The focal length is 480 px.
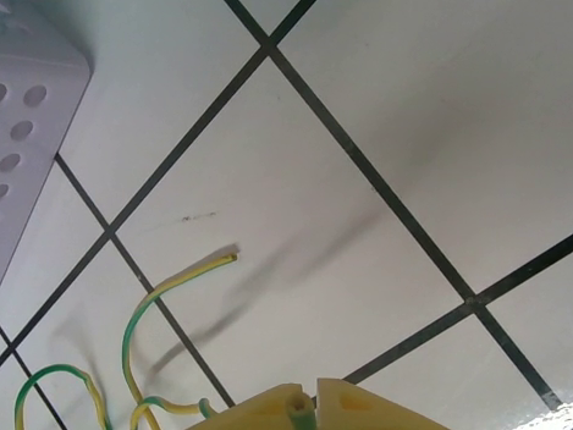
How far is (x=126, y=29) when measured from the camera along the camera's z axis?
0.581 feet

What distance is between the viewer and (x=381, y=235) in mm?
146

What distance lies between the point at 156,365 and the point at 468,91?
0.156 m

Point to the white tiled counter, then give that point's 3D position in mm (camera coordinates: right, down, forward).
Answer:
(496,117), at (56, -26, 127)

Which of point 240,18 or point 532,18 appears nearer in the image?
point 532,18

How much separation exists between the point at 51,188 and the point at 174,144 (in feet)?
0.228

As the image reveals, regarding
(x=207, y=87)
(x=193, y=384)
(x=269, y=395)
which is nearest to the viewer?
(x=269, y=395)

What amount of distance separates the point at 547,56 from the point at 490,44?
14 mm

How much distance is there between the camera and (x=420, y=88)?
13.5cm

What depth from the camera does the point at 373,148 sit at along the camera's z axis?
14.3cm

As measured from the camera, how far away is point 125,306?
20.1cm

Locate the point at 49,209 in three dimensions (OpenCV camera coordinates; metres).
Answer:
(-0.103, -0.002, 0.211)

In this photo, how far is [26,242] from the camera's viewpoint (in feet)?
0.728

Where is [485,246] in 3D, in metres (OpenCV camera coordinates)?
(0.056, 0.009, 0.133)

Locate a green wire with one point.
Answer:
[298,419]

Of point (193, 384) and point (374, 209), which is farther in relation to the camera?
point (193, 384)

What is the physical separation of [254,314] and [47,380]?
0.129 meters

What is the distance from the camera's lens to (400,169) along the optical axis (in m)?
0.141

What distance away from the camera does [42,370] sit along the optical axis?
9.15 inches
